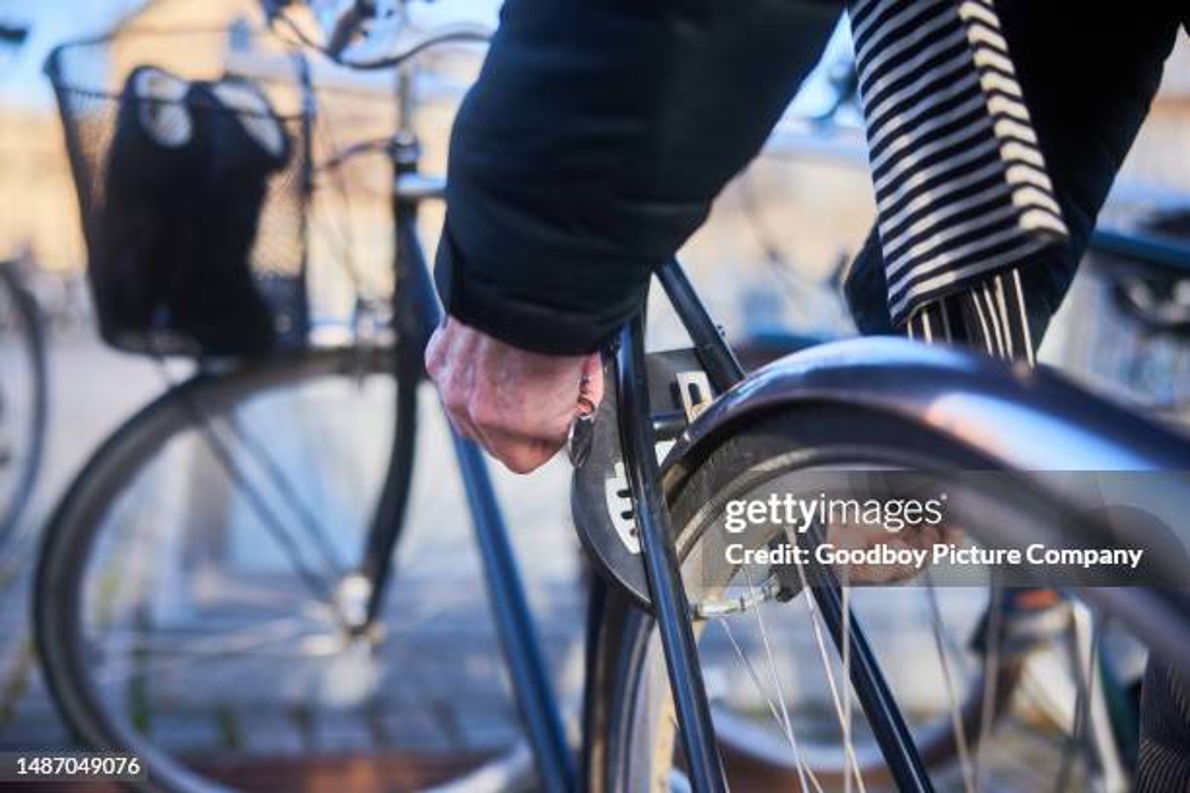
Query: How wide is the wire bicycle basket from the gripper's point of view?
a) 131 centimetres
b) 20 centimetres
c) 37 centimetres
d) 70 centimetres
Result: c)
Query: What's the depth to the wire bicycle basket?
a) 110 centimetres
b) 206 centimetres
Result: b)
